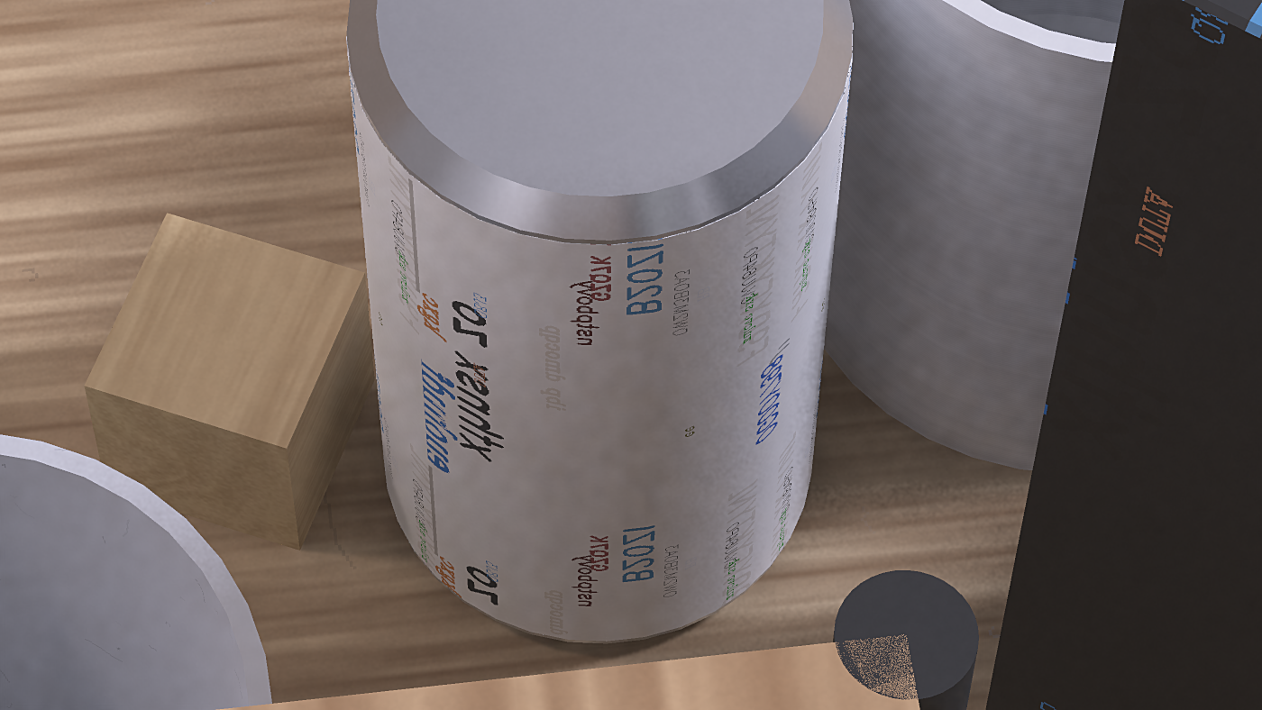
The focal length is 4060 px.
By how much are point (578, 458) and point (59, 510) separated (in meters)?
0.07

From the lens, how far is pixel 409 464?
0.59m

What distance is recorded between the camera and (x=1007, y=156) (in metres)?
0.56

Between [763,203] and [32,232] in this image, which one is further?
[32,232]

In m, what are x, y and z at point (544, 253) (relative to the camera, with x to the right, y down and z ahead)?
(-0.011, -0.013, 0.516)

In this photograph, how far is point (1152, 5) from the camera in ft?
1.34

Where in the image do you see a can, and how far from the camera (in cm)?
(598, 292), 52.2 cm

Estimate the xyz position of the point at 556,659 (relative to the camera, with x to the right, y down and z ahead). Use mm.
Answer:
(-11, 46, 613)

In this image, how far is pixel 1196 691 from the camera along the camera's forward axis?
0.52 meters

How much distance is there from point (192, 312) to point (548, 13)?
0.10 metres

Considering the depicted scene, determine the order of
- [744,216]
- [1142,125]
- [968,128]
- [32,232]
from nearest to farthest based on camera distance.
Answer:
[1142,125], [744,216], [968,128], [32,232]

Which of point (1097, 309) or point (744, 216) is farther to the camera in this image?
point (744, 216)

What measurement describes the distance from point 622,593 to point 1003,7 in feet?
0.43

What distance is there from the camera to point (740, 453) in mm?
573

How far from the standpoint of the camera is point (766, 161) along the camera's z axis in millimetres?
515

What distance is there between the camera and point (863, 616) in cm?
40.9

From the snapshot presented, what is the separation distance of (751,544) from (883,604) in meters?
0.19

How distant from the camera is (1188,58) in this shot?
41.2cm
